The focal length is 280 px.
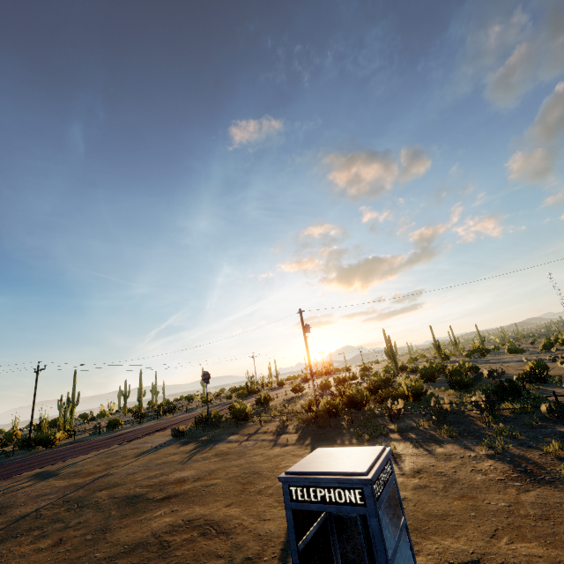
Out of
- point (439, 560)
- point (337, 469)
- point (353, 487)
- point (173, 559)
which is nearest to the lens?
point (353, 487)

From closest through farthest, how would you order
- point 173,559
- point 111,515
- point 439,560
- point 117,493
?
point 439,560 < point 173,559 < point 111,515 < point 117,493

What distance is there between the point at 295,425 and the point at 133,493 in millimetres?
11564

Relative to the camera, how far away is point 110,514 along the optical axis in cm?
973

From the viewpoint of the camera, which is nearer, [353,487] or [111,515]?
[353,487]

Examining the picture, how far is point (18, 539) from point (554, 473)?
53.5ft

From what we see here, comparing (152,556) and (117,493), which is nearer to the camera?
(152,556)

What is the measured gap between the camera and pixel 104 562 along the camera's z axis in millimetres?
6977

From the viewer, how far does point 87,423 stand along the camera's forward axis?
49.7 meters

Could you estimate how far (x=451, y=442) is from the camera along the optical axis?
11.7m

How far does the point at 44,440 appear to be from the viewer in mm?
26812

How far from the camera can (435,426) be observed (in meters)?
14.6

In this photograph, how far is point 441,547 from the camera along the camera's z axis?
5.67m

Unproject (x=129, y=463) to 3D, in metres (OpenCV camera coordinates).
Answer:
(-8.79, 10.42, 16.22)

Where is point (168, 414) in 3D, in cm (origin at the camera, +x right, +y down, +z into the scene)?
(-1649, 1931, 4106)

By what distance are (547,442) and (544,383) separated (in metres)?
15.5

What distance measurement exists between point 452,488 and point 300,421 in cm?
1397

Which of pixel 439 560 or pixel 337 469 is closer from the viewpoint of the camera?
pixel 337 469

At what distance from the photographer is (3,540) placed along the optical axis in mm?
9070

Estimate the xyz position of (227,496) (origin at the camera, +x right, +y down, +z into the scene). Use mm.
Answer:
(-1875, 7425, 9758)

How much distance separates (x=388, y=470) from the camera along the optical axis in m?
3.22

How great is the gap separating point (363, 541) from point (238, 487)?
31.8 ft

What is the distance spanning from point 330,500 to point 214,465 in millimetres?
13009
